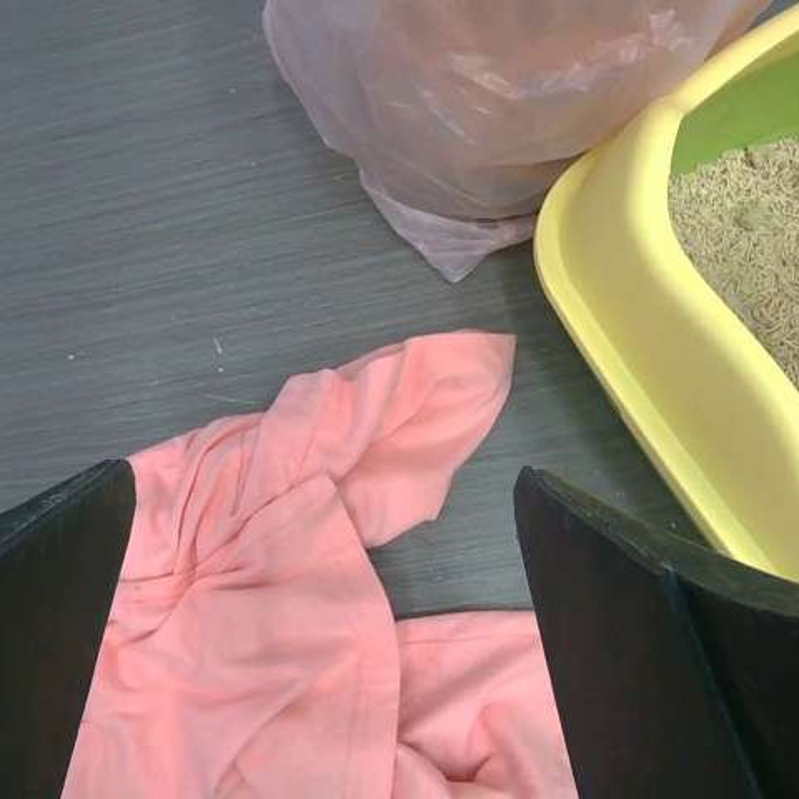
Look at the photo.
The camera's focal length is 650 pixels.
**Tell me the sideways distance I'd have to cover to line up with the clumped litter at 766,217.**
The off-center distance of the clumped litter at 766,217 from the gripper centerline is 27.8 cm right.

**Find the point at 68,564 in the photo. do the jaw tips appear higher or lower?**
In the photo, the jaw tips appear higher than the point at 68,564.

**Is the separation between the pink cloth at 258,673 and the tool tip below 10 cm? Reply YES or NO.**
NO

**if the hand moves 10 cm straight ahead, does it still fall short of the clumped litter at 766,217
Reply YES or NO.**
YES

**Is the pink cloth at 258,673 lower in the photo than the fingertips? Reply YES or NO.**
YES.

